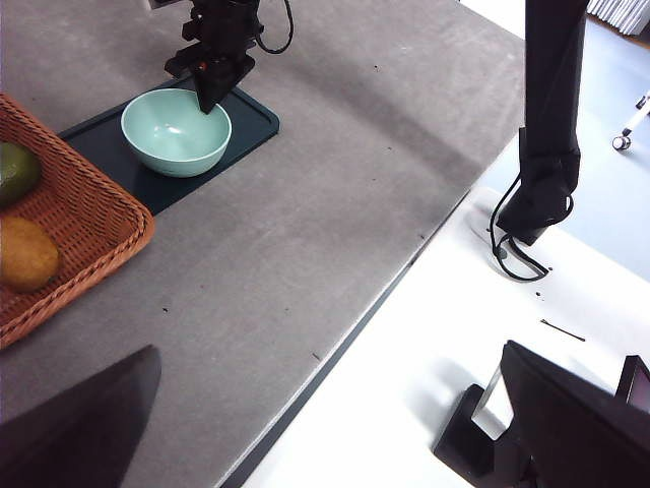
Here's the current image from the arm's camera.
To line the gripper up with the golden oval fruit @ (25,254), it needs to move 11 in to the left.
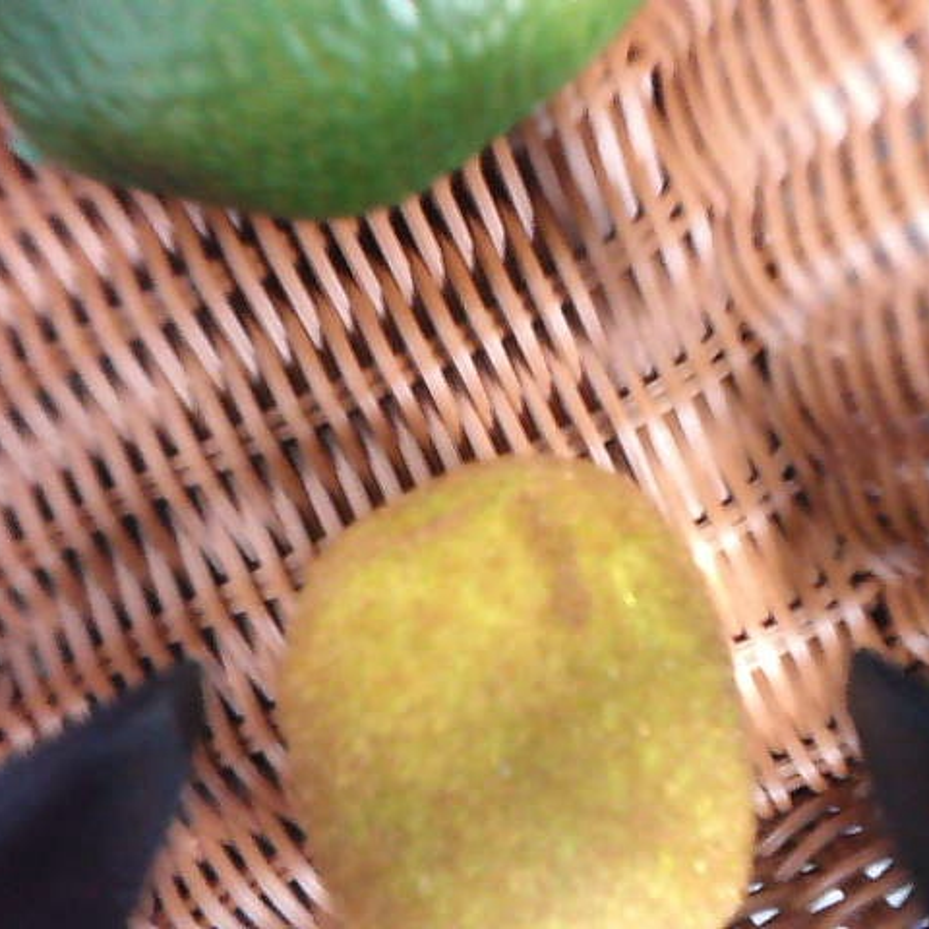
To line the gripper up with the green fruit @ (293,88), it needs to move 1 in to the left.
